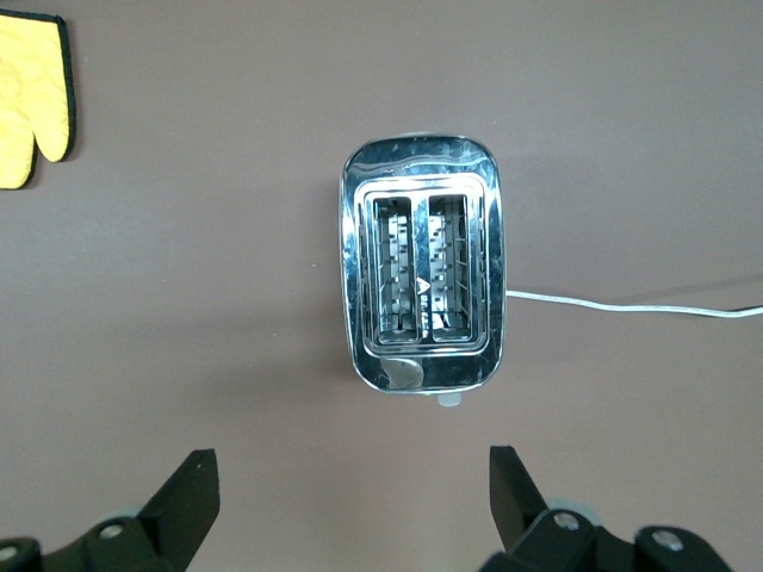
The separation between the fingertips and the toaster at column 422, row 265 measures 288 millimetres.
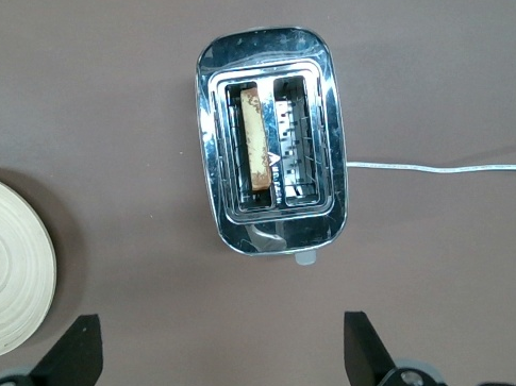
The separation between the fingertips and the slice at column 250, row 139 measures 301 millimetres.
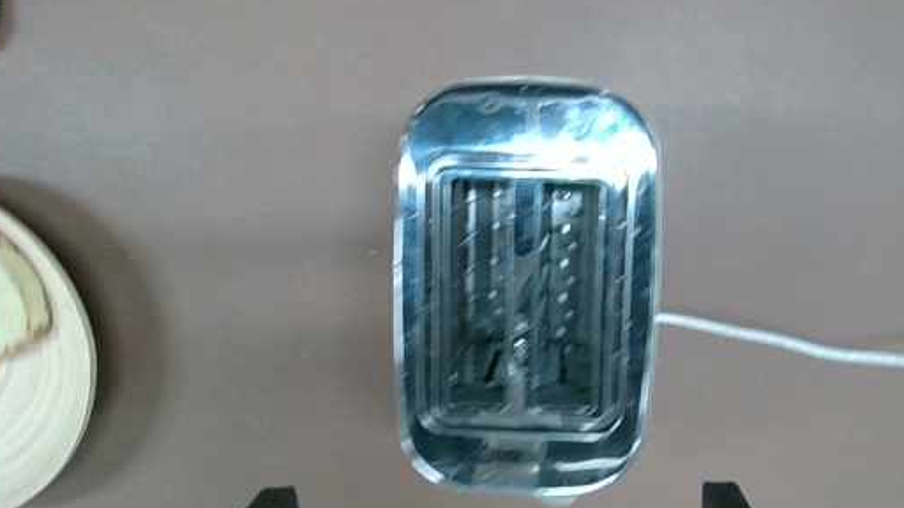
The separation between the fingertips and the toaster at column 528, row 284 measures 242 millimetres.
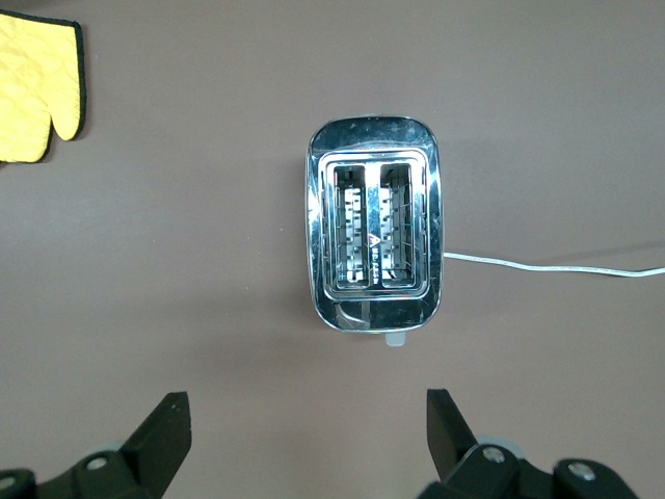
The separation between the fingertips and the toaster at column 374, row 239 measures 306 millimetres.
